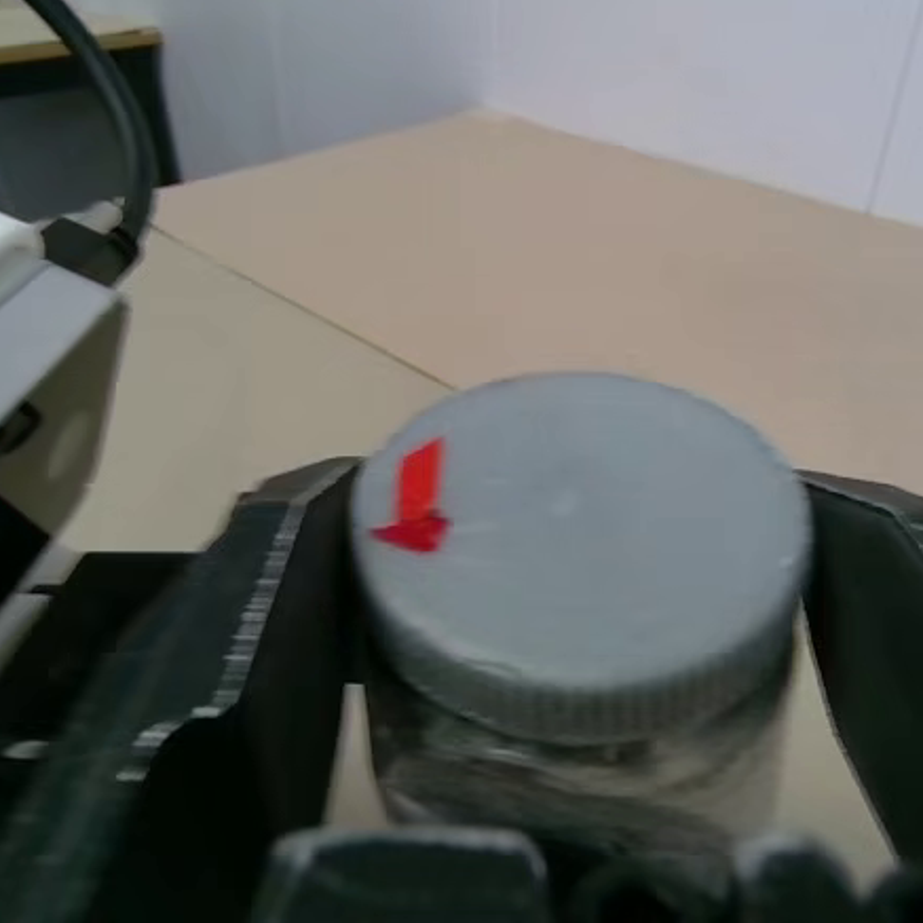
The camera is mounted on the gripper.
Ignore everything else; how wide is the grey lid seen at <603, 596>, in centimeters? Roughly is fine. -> Around 4 cm, I'd say.
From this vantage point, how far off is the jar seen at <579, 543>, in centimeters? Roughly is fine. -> About 8 cm.
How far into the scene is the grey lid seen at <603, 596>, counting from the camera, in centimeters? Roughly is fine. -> That's 8 cm.
